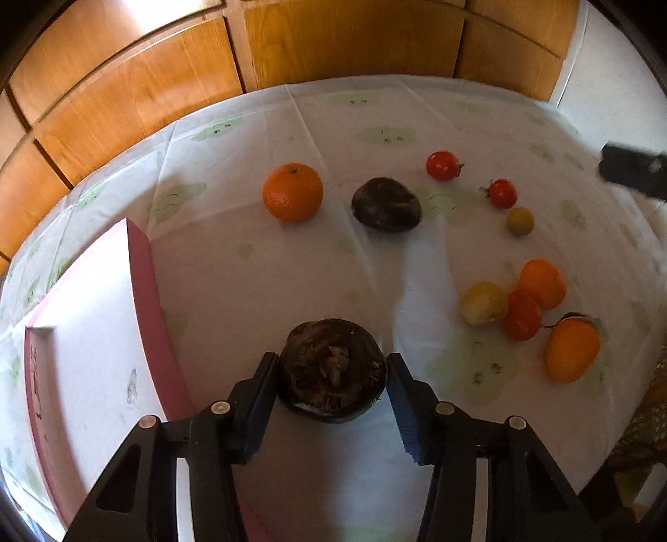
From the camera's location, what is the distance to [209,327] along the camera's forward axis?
135mm

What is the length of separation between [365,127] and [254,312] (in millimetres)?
209

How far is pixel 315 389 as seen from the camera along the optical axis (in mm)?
95

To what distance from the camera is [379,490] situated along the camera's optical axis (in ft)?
0.317

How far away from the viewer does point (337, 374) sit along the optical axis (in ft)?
0.318

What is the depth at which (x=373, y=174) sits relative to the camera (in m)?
0.186

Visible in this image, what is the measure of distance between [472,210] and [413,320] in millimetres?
109

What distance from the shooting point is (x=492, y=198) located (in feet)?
0.560

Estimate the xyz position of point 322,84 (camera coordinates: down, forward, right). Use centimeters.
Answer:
(-28.8, 27.2, -1.2)

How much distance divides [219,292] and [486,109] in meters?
0.425

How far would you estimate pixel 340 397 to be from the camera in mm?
95

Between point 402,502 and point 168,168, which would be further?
point 168,168

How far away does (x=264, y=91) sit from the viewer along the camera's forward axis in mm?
270

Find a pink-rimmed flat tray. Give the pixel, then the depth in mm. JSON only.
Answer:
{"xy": [142, 267], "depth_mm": 138}

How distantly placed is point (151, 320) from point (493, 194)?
0.259 metres

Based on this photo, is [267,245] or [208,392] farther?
[267,245]

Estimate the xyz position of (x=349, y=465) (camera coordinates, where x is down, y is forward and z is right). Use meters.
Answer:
(0.085, 0.103, 0.009)

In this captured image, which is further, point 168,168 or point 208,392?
point 168,168
